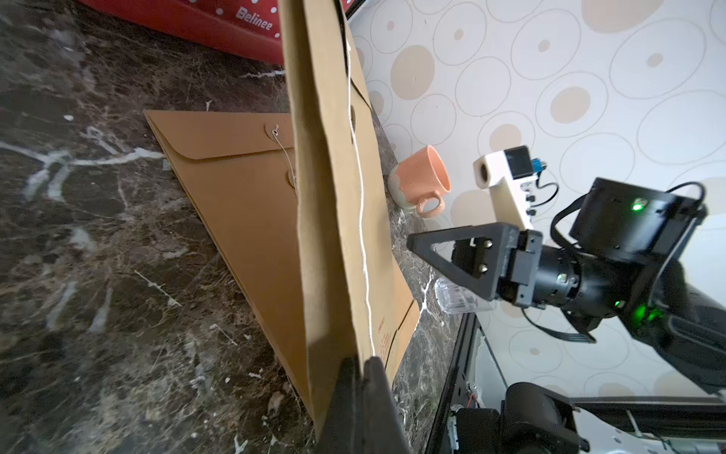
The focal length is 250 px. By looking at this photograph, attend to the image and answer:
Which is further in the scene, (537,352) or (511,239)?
(537,352)

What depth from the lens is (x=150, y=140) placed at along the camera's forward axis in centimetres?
19.3

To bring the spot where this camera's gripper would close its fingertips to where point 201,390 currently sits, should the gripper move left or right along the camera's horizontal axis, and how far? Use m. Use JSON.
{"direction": "left", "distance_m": 0.104}

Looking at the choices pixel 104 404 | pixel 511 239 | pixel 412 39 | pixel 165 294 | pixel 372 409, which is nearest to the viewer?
pixel 372 409

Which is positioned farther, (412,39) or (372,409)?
(412,39)

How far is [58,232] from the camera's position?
141 mm

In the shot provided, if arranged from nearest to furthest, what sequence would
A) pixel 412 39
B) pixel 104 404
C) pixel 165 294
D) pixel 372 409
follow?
1. pixel 372 409
2. pixel 104 404
3. pixel 165 294
4. pixel 412 39

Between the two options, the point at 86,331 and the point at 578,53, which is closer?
the point at 86,331

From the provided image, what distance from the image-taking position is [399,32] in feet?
1.915

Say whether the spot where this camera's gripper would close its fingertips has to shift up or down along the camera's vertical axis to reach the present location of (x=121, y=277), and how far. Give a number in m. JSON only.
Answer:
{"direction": "up", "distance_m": 0.022}

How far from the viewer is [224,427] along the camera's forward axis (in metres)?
0.168

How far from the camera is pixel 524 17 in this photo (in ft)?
1.549

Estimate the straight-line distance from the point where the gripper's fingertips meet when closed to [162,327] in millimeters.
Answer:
143

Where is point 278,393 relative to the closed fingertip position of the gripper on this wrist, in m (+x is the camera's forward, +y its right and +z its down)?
(0.106, -0.065, 0.073)

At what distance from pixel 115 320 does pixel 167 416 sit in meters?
0.061

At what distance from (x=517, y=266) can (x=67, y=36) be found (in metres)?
0.376

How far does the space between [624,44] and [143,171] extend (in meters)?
0.684

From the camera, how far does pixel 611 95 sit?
439 millimetres

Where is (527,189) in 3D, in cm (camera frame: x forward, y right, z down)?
(26.5, 17.5, -3.6)

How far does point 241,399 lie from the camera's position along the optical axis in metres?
0.181

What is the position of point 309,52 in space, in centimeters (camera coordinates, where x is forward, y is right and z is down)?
(7.6, -1.5, -4.9)

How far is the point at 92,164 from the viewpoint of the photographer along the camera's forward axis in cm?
16.2

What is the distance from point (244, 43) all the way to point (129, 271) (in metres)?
0.238

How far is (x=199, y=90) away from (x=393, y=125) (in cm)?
47.7

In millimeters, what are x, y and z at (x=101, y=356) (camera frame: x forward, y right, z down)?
(138, -141, 66)

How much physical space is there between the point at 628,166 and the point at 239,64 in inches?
25.17

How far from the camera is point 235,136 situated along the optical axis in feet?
0.816
